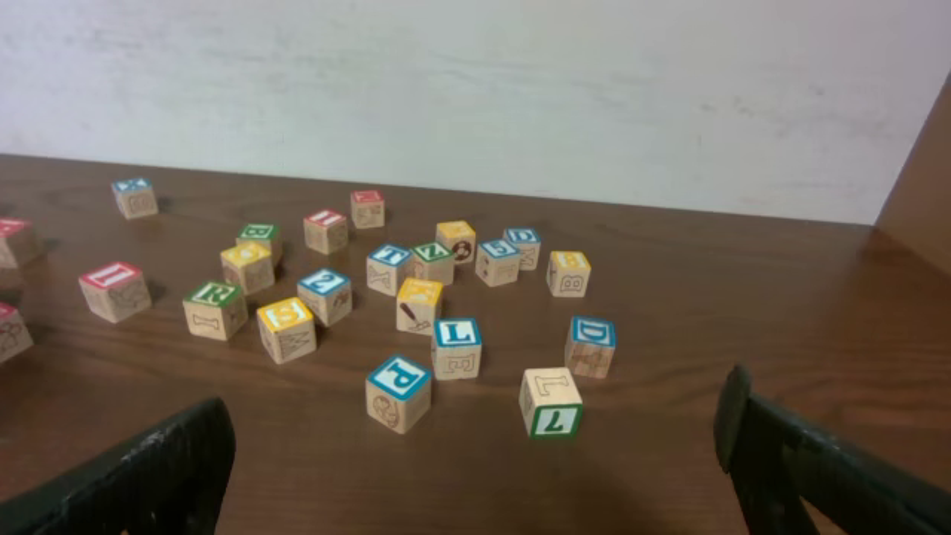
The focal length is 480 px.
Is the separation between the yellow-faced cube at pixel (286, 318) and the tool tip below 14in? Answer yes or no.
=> Yes
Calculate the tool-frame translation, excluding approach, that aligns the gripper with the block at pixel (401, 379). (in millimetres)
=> Move 42mm left and 109mm down.
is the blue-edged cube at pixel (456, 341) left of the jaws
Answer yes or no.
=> Yes
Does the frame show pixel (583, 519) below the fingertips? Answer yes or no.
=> Yes.
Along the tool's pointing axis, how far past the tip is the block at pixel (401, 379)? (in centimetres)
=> Estimated 16.0cm.
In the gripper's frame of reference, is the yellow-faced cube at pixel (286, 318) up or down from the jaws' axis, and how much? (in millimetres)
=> Move 99mm down.
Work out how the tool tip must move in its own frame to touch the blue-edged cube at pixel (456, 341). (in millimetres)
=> Move 11mm left, 108mm down and 200mm forward.
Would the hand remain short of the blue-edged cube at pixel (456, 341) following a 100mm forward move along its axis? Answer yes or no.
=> Yes
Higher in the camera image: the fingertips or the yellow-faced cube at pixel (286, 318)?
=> In the camera image, the yellow-faced cube at pixel (286, 318) appears higher than the fingertips.
